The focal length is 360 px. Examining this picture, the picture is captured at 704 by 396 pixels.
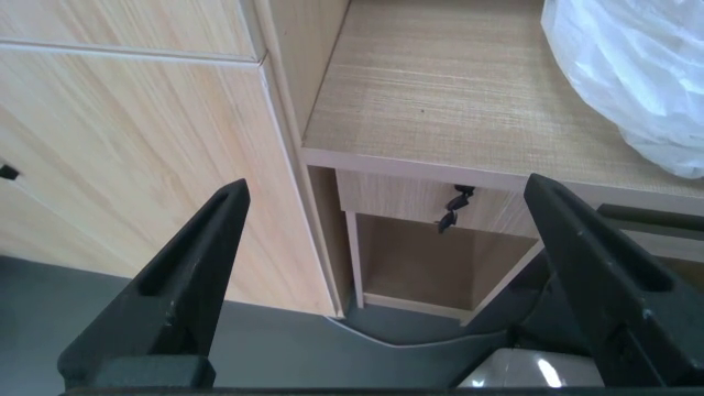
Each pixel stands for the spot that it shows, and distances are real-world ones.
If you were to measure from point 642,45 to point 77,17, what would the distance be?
435 mm

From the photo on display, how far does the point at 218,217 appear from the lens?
0.350ft

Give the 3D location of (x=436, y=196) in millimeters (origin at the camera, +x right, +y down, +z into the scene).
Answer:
(97, -9, 407)

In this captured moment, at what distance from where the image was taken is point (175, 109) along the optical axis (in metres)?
0.316

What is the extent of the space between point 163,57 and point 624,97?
1.234 feet

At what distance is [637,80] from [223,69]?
13.17 inches

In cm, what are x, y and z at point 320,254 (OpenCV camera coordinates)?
(-4.6, 7.8, 56.6)

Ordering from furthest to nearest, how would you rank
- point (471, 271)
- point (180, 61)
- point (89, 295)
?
point (89, 295) → point (471, 271) → point (180, 61)

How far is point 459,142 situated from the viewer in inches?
13.85

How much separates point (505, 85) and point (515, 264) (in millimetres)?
300

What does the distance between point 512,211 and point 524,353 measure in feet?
1.958

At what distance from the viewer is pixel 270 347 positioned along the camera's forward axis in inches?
35.51

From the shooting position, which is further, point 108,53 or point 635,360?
point 108,53

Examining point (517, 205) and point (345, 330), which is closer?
point (517, 205)

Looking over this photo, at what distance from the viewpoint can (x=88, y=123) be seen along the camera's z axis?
35.2cm

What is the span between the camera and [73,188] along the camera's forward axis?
48.3 centimetres

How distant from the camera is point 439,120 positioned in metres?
0.369

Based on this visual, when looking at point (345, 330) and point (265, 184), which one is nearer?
point (265, 184)

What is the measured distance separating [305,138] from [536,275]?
85.5 cm

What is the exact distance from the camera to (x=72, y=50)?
27.6cm

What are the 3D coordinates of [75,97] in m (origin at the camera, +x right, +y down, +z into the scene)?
(-0.247, -0.097, 0.322)

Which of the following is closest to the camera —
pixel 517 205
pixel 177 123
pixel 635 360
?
pixel 635 360

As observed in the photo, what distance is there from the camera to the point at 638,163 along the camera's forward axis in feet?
1.094
